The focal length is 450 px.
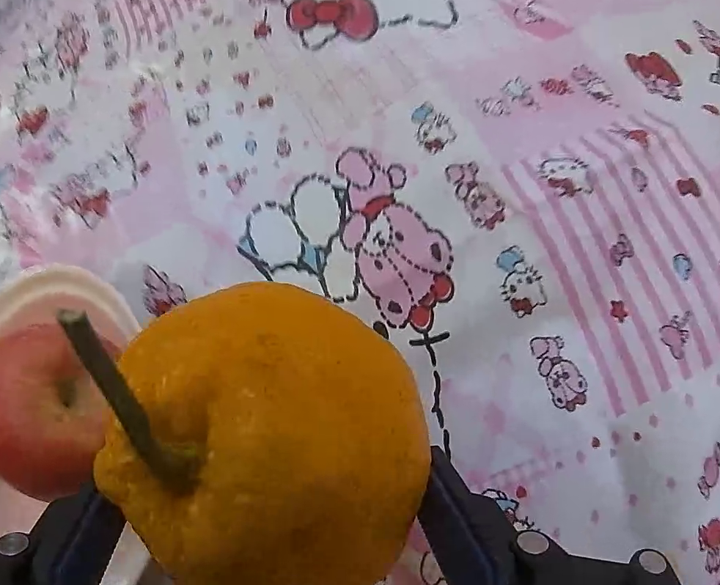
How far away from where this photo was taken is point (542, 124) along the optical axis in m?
0.17

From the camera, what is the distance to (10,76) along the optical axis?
31.4 centimetres

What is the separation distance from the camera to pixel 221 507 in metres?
0.07

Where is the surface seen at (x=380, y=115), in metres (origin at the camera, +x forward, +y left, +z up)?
(0.193, -0.012, 0.079)

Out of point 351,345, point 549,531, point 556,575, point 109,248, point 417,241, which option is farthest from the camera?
point 109,248

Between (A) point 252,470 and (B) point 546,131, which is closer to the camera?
(A) point 252,470

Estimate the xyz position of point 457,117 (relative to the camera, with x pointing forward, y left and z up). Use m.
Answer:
(0.181, -0.044, 0.074)

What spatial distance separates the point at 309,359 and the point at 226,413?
0.063 feet

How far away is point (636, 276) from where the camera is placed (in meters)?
0.15

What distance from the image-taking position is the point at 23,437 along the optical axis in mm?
126

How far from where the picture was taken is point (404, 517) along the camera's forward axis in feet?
0.30

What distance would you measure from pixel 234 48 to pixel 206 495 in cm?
24.8

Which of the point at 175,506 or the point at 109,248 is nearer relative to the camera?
the point at 175,506

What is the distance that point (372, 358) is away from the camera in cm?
9.5

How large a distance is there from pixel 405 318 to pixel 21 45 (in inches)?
19.10

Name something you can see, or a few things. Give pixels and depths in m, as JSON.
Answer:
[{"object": "pink cartoon-print cloth", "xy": [583, 215], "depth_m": 0.157}]

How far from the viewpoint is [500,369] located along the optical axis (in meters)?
0.16

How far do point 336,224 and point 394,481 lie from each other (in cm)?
12.5
